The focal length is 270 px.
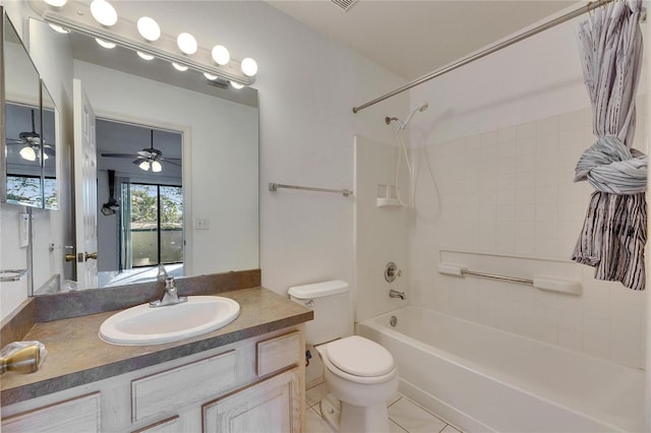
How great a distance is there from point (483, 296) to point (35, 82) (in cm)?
268

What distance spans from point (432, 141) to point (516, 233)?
39.3 inches

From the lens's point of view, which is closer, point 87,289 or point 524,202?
point 87,289

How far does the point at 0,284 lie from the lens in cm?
75

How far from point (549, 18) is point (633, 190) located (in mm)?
1632

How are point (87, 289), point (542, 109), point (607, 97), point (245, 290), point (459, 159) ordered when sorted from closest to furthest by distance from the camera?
point (607, 97) < point (87, 289) < point (245, 290) < point (542, 109) < point (459, 159)

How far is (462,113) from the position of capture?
7.19ft

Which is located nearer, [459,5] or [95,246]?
[95,246]

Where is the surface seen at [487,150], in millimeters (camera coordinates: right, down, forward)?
(1232, -498, 2033)

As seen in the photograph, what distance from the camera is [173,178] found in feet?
4.38

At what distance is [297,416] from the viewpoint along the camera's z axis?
3.56ft

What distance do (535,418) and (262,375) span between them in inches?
50.5

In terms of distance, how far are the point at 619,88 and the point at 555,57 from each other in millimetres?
1163

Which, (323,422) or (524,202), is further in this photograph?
(524,202)

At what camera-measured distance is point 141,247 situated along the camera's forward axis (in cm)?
123

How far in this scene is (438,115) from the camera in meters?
2.33

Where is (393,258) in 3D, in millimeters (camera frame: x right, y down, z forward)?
(591, 369, 2342)

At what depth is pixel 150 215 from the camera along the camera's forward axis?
129cm

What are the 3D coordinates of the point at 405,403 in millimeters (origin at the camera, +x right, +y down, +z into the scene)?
(514, 1201, 1724)

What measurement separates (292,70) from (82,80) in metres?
1.09

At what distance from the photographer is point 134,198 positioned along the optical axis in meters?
1.25

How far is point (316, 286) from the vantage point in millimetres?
1754

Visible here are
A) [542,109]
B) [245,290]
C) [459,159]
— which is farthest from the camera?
[459,159]
